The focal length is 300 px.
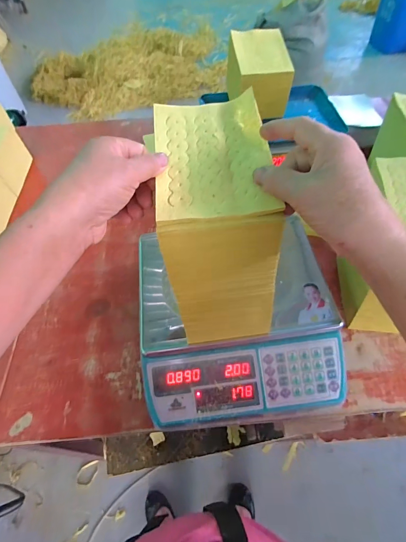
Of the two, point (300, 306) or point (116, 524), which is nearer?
point (300, 306)

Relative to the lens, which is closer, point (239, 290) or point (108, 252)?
point (239, 290)

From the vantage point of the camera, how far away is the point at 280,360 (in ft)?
1.47

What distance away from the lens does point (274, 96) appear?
0.69 meters

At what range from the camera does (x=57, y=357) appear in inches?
21.42

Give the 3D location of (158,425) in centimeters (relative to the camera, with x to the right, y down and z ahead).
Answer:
(-6.5, 22.4, 44.0)

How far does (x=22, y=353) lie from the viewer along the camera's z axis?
54.8 centimetres

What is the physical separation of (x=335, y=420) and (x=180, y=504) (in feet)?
2.11

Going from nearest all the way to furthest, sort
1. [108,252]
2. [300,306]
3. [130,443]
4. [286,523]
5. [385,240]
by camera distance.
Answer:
[385,240]
[300,306]
[108,252]
[130,443]
[286,523]

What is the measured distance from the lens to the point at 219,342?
442 mm

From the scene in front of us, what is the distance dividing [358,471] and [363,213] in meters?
1.25

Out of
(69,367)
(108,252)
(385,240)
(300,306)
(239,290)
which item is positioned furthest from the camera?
(108,252)

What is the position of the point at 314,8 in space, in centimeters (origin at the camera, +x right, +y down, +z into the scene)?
(69.7, -163.2, 188.5)

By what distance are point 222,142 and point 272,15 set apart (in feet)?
7.23

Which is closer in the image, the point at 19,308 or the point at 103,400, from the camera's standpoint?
the point at 19,308

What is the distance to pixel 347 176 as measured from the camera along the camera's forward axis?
0.729 ft

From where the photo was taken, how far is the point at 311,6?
1889mm

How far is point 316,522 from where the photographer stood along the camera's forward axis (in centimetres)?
105.7

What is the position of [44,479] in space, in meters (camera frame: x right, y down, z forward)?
(-0.607, 0.801, 1.162)

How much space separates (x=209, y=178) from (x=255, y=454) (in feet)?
3.87

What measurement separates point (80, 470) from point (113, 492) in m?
0.15

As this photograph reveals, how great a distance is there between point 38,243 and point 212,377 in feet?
1.03

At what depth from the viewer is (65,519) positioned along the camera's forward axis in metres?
1.07
